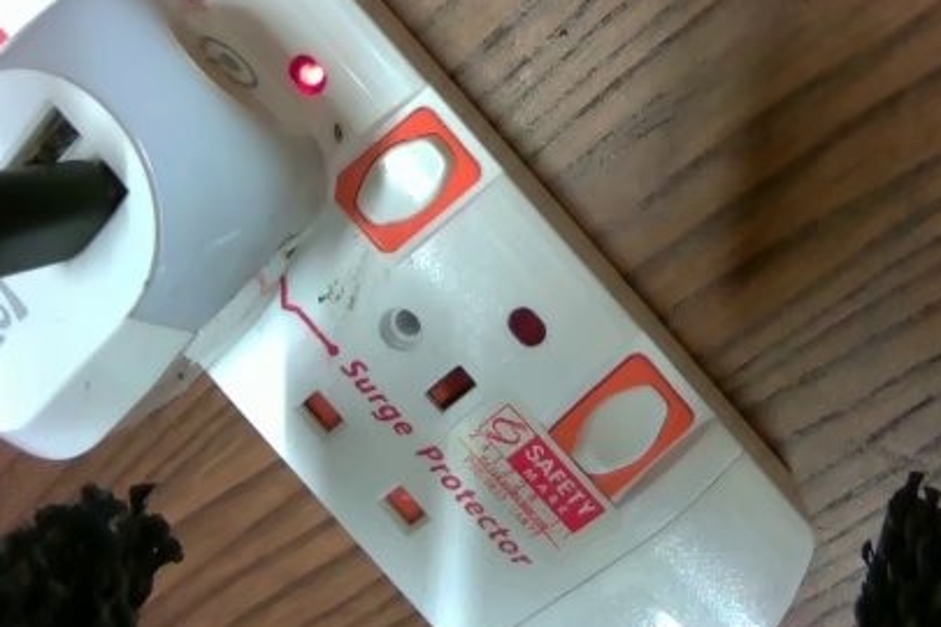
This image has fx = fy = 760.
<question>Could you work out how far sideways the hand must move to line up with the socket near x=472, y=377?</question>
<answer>Centering the tool tip on the socket near x=472, y=377 calls for a sideways translation of 0.7 cm to the left.</answer>
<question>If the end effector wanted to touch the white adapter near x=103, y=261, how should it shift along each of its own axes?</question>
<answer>The hand-frame displacement from the fingertips to the white adapter near x=103, y=261 is 5.2 cm to the left, 3.1 cm up and 1.4 cm forward.</answer>
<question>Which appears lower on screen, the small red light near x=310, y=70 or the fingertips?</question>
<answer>The fingertips are lower in the photo.</answer>
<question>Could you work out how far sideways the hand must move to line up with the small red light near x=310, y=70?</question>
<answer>Centering the tool tip on the small red light near x=310, y=70 calls for a sideways translation of 3.3 cm to the left.</answer>
